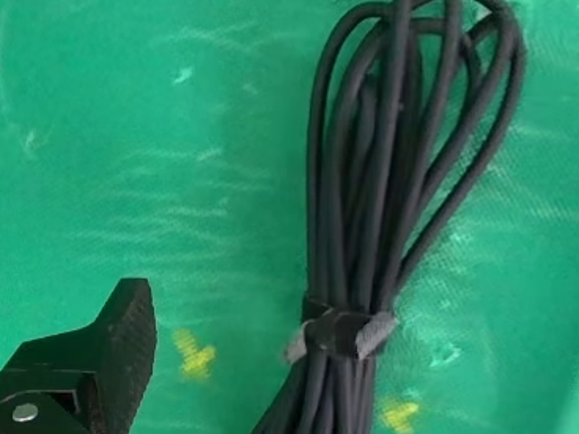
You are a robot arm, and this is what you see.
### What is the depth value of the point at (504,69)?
approximately 217 mm

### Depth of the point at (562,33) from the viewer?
approximately 233 mm

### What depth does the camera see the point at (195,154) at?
approximately 250 mm

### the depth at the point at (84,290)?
approximately 259 mm

